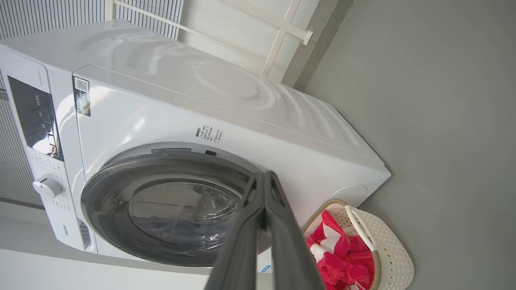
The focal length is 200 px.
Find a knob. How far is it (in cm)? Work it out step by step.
Position in the image: (48, 187)
Edges: (38, 178), (57, 195)
Apparent size = sqrt((57 - 38)**2 + (195 - 178)**2) = 25 px
Physical size ~ 5.3 cm
Depth = focal length * physical size / apparent size = 200 * 5.3 / 25 = 42.4 cm
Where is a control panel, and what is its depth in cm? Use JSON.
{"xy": [34, 116], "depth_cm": 33.8}
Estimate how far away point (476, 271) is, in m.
0.313
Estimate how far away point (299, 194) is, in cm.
50.4
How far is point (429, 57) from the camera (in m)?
0.484
